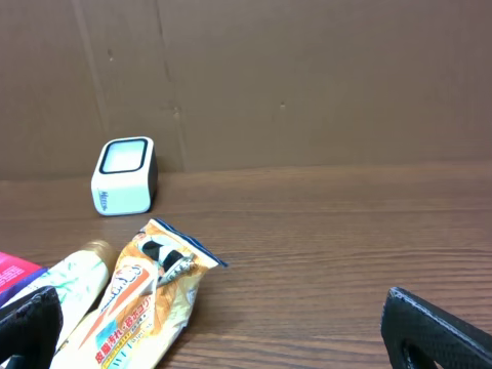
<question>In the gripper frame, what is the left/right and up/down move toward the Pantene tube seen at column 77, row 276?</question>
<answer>It's 0.146 meters left and 0.155 meters down in the gripper's frame.</answer>
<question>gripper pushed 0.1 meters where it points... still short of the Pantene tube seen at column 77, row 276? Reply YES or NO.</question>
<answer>YES</answer>
